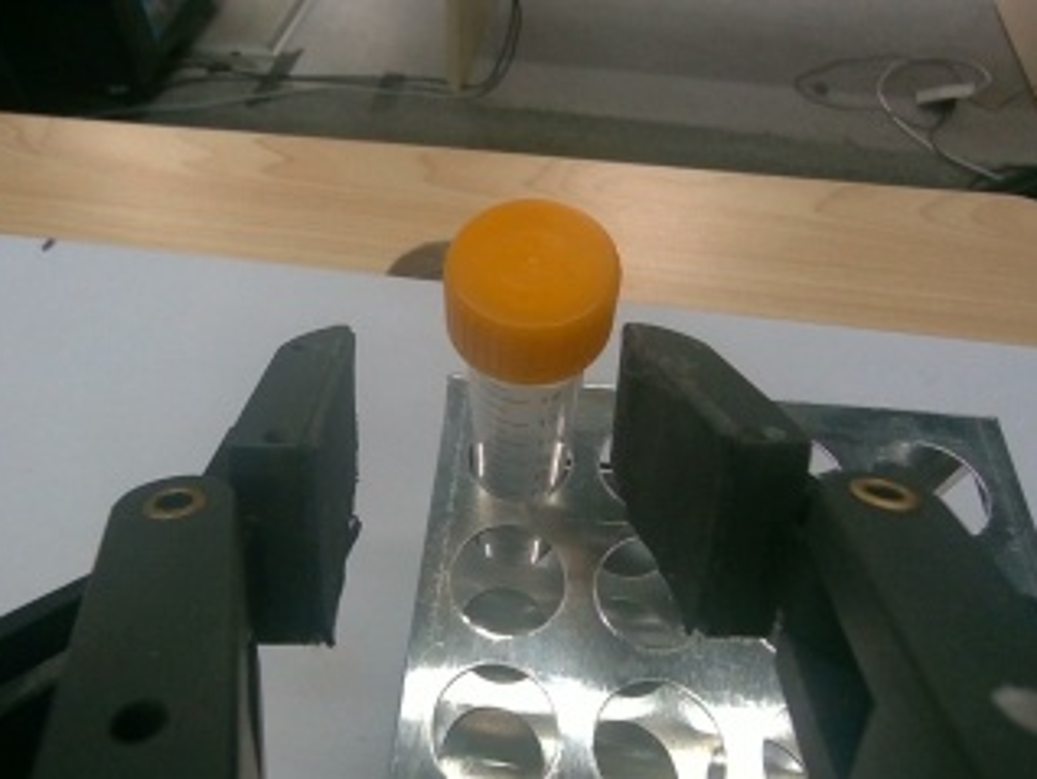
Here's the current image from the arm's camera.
width of the orange cap, in mm?
Answer: 19
Tell me the distance from the camera to the orange cap. [mm]
Answer: 81
